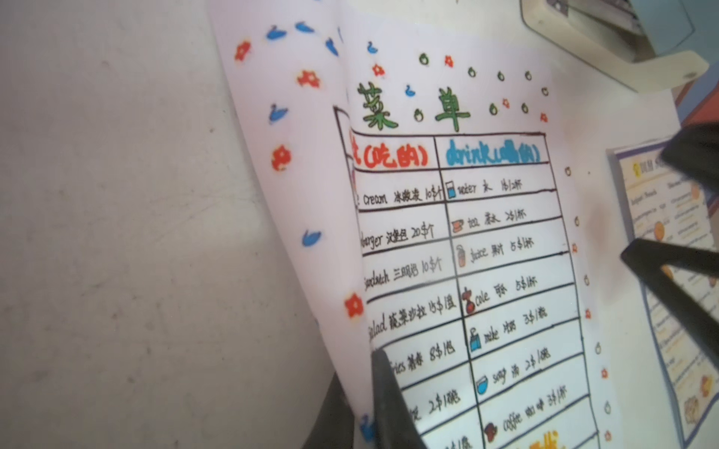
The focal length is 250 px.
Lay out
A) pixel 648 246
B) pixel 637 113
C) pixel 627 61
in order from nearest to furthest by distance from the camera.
1. pixel 648 246
2. pixel 627 61
3. pixel 637 113

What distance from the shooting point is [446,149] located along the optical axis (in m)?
0.126

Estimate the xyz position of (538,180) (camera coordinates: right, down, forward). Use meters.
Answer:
(0.106, -0.022, 0.150)

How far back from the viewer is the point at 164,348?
78 millimetres

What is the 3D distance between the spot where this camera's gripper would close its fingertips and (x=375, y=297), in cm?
2.3

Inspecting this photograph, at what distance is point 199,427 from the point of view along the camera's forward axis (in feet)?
0.259

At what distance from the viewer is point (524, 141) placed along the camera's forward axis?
0.487 ft

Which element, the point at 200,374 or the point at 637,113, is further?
the point at 637,113

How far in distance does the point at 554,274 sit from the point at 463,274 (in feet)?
0.221

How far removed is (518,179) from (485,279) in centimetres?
5.9

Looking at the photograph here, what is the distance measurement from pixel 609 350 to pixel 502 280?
3.94 inches

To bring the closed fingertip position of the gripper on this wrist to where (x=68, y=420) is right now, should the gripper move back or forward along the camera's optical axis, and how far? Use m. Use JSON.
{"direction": "back", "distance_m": 0.027}

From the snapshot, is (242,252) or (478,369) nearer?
(242,252)

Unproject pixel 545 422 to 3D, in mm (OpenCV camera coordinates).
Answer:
(97, 99, 132)

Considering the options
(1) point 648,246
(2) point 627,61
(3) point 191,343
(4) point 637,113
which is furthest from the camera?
(4) point 637,113

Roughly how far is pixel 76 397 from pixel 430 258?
0.407ft

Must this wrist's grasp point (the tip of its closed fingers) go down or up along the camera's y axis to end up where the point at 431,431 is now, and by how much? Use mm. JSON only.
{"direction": "down", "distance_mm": 34}

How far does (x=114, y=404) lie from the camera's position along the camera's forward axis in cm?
7.2

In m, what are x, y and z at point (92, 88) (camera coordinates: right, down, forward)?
(-0.083, -0.038, 0.078)

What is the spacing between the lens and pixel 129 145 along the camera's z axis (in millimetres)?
79

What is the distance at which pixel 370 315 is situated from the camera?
0.102 m

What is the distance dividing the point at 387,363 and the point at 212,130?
0.317 feet

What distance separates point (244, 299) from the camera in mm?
87

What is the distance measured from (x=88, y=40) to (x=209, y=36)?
34 mm

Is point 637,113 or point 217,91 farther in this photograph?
point 637,113

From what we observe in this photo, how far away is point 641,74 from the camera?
0.195 meters

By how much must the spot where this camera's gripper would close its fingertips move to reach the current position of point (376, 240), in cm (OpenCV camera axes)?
(0.7, -4.3, 1.2)
